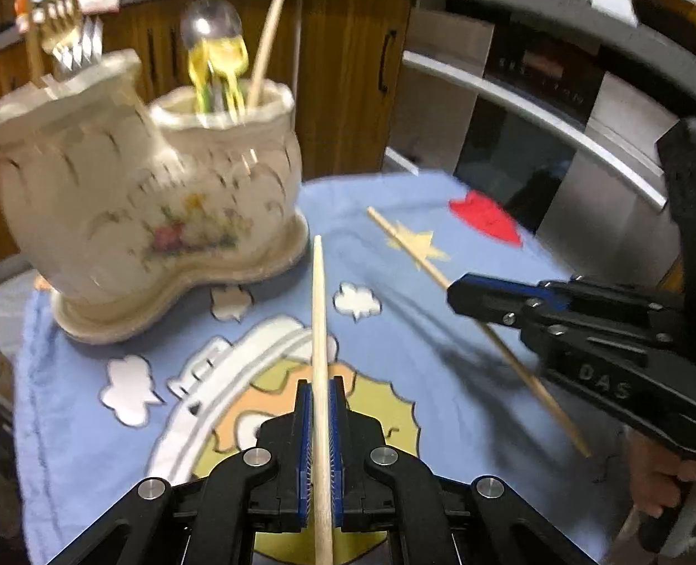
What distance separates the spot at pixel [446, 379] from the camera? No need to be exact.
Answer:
194 mm.
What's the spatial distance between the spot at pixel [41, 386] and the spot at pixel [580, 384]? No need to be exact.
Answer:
265 mm.
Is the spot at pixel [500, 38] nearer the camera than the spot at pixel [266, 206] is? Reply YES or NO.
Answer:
NO.
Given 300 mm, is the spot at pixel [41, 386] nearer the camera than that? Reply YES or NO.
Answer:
YES.
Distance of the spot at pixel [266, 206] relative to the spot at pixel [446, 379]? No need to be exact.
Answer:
142 mm.
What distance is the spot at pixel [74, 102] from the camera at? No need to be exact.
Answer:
85 mm.
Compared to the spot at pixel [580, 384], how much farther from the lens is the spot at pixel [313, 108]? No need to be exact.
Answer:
835 mm.
